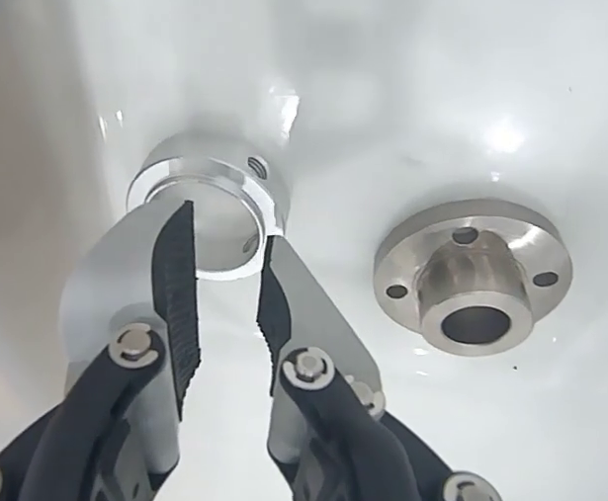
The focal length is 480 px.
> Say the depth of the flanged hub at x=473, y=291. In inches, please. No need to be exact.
Around 5 in.
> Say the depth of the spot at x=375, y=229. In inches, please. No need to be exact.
Around 6 in.
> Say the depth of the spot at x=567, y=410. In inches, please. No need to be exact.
Around 8 in.
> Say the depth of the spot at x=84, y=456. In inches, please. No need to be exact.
Around 3 in.
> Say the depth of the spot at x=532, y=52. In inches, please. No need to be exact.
Around 5 in.
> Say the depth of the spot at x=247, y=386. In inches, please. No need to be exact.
Around 9 in.
